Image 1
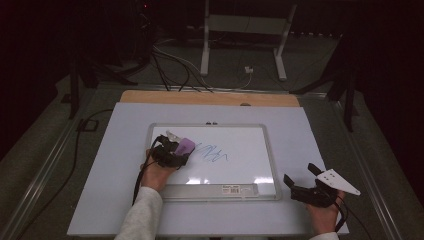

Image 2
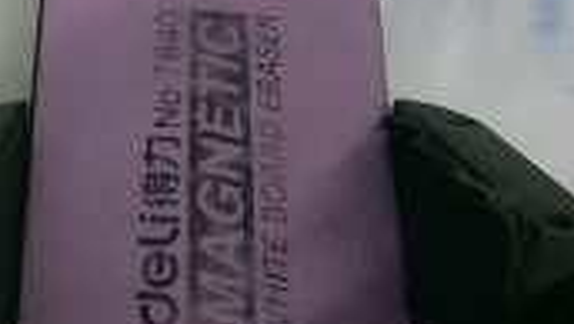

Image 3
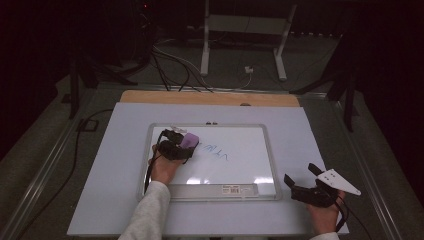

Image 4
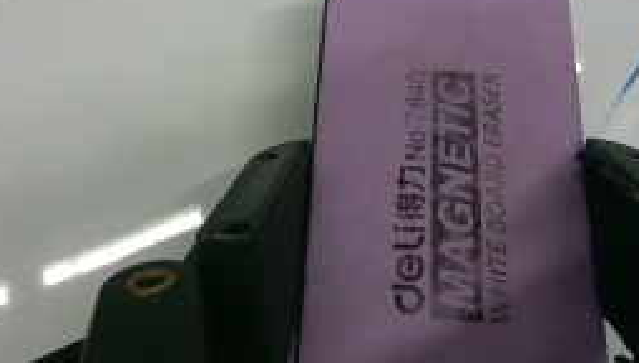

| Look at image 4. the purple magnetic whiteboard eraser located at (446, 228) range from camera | 84 mm |
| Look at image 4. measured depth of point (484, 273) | 82 mm |
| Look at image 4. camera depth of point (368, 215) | 86 mm |
